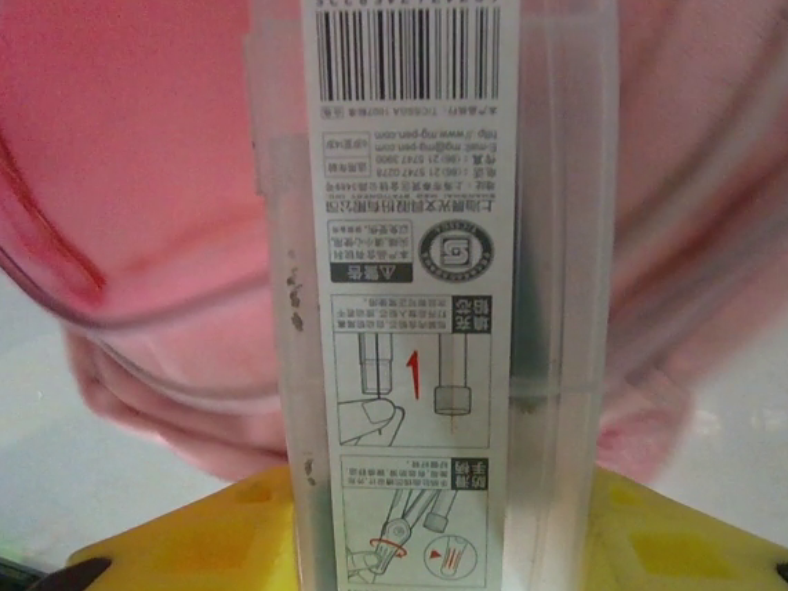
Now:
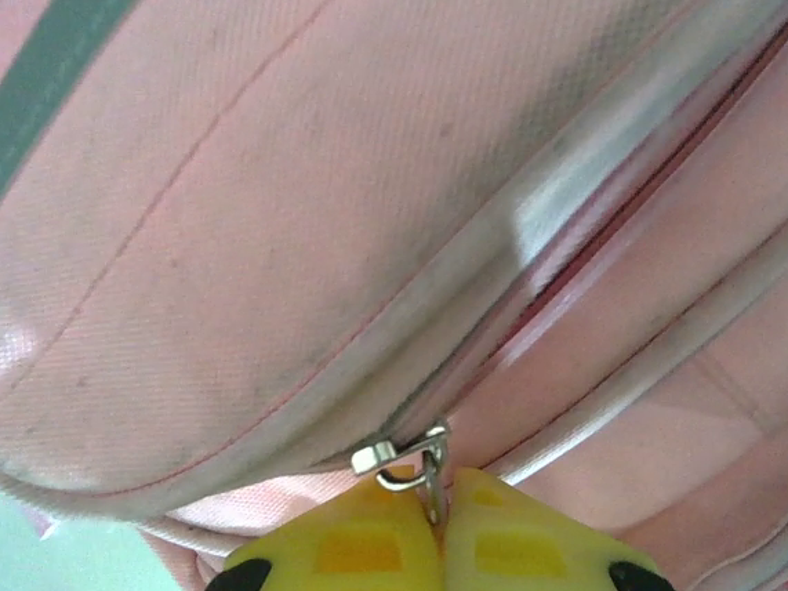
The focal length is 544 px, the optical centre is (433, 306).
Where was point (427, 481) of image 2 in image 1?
moved
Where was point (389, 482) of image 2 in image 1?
moved
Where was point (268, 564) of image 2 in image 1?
on the gripper
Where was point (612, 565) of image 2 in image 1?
on the gripper
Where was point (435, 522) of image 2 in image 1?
on the gripper
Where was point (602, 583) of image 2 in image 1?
on the gripper
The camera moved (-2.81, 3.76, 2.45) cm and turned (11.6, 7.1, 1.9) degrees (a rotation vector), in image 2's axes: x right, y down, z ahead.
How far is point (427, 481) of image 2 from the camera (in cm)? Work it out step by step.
Same point in image 1: it moved, so can't triangulate
Depth ≈ 8.2 cm
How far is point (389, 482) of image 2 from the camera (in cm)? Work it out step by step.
Same point in image 1: it moved, so can't triangulate
Depth ≈ 8.3 cm
